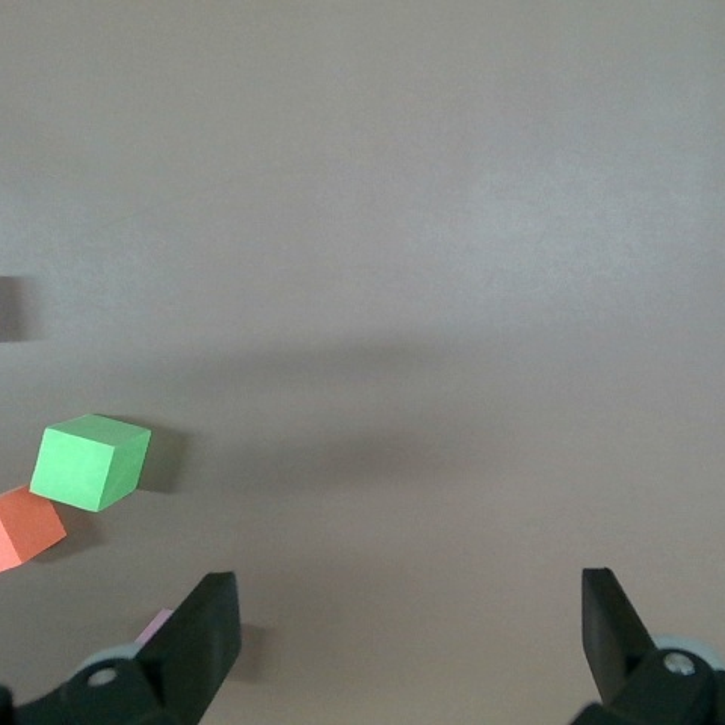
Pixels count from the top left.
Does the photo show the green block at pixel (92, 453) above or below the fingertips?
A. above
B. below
A.

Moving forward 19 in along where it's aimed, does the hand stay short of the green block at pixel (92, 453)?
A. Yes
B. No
B.

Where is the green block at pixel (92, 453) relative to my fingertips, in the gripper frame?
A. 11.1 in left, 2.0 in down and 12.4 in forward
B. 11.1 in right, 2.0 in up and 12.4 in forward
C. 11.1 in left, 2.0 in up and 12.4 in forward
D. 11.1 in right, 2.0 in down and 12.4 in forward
A.

